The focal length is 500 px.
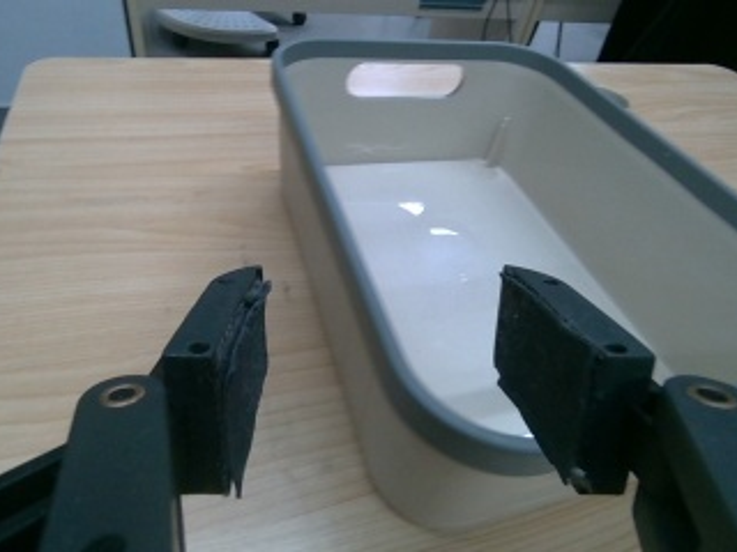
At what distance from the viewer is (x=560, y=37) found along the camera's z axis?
1.723 m

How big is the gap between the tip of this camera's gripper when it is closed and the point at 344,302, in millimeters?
77

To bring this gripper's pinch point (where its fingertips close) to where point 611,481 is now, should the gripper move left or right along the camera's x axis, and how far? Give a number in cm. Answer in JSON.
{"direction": "right", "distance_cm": 3.6}

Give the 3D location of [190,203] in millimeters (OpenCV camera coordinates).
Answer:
(-114, -46, 308)

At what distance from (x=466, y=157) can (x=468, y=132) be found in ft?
0.071

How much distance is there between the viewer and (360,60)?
316mm

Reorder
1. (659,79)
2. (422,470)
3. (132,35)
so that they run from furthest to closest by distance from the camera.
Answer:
(132,35)
(659,79)
(422,470)

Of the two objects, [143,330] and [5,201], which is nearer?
[143,330]

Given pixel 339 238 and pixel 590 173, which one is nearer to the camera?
pixel 339 238

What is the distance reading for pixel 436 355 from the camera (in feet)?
0.839

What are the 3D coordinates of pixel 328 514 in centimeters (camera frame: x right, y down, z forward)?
(-1.6, 9.4, 19.5)

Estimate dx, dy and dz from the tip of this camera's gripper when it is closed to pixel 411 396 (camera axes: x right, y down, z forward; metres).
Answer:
(0.010, 0.027, 0.025)

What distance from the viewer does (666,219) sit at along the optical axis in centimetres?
27.2

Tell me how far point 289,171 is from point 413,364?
0.408ft

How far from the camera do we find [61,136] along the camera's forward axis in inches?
13.18

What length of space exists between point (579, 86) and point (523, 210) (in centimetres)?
8.5

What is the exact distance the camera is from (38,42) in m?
1.143

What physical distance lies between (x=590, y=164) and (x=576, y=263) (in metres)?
0.062

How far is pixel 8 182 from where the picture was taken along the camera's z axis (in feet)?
0.957

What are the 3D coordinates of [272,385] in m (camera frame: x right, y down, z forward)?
(-0.045, 0.051, 0.230)

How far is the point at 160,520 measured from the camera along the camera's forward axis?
4.6cm

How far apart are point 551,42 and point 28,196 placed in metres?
1.862

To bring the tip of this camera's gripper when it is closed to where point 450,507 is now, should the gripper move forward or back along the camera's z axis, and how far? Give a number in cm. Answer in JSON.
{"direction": "forward", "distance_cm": 6.7}

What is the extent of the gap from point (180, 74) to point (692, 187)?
1.281 feet

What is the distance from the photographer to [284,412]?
0.221 m

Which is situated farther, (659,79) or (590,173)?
(659,79)

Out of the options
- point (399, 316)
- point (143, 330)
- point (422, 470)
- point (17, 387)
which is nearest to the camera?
point (422, 470)
